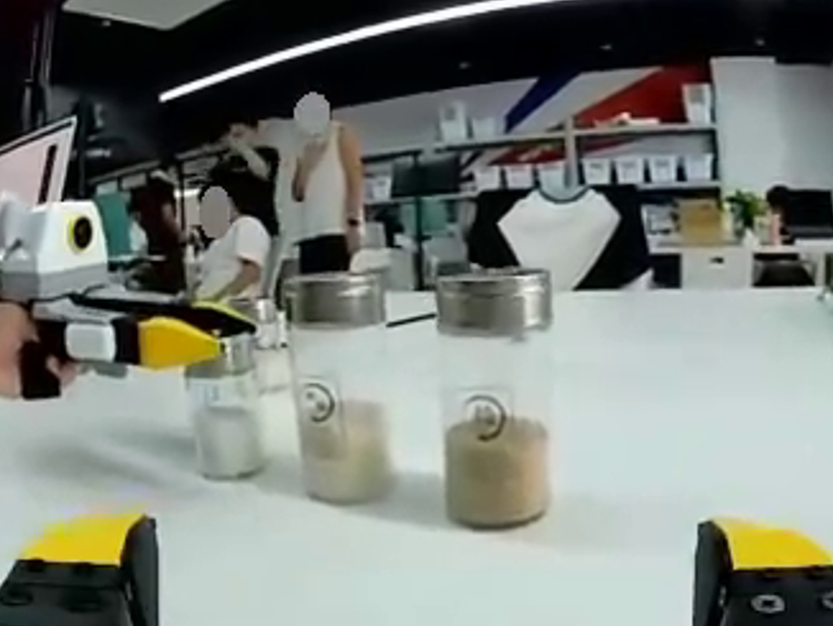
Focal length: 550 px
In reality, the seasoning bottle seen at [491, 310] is 4.8 cm wide.
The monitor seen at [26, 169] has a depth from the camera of 72.6 cm.
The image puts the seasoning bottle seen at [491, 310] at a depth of 23.0 cm.
